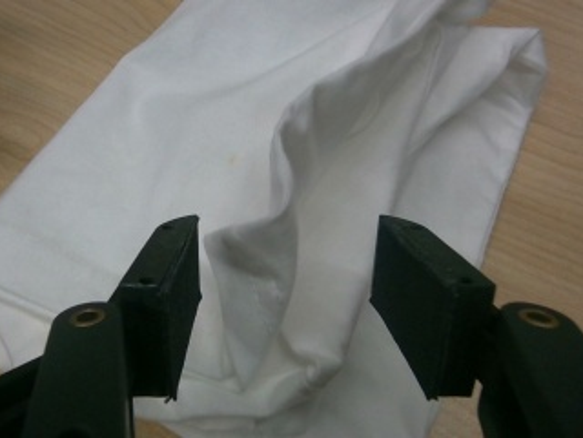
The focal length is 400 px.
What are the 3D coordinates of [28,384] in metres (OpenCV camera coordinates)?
(-0.041, 0.026, 0.057)

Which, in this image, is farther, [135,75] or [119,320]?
[135,75]

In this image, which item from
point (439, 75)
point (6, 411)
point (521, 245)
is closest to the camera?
point (6, 411)

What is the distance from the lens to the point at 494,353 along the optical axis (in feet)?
0.230

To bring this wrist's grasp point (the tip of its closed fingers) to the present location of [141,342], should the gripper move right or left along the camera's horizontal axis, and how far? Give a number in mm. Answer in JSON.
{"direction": "left", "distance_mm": 25}

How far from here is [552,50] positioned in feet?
0.719

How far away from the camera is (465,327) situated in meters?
0.072

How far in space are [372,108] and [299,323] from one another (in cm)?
9.9

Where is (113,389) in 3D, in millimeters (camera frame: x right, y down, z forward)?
(-23, 22, 49)

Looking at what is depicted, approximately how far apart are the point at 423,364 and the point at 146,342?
5.2 cm

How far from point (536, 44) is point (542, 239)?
0.098m

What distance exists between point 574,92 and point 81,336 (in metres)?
0.238

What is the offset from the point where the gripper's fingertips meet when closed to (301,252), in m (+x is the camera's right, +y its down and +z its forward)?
(0.005, 0.006, 0.038)

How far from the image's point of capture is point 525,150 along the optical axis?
18.7 centimetres

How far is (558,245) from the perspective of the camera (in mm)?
165

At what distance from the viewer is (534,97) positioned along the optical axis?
20.0cm

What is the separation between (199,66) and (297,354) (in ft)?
0.501

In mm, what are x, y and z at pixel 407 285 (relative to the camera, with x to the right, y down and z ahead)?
(24, 14, 84)

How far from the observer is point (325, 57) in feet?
0.630

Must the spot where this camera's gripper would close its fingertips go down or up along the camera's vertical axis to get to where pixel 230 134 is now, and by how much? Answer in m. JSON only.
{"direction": "up", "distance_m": 0.045}

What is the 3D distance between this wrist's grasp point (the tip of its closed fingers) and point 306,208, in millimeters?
51

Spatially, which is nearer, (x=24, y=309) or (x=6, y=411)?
(x=6, y=411)

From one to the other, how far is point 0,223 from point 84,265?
44mm

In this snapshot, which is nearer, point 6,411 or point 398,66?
point 6,411

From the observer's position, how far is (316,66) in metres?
0.191

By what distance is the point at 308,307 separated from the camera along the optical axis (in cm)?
13.5

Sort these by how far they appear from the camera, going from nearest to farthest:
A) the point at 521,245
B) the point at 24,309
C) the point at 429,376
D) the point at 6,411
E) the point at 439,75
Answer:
the point at 6,411 → the point at 429,376 → the point at 24,309 → the point at 521,245 → the point at 439,75
